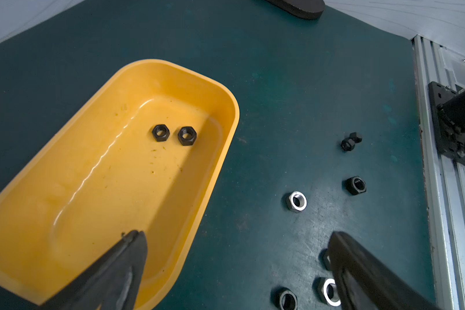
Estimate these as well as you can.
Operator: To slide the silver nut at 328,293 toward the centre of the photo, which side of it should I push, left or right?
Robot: right
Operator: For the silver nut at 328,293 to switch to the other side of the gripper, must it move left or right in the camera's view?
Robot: left
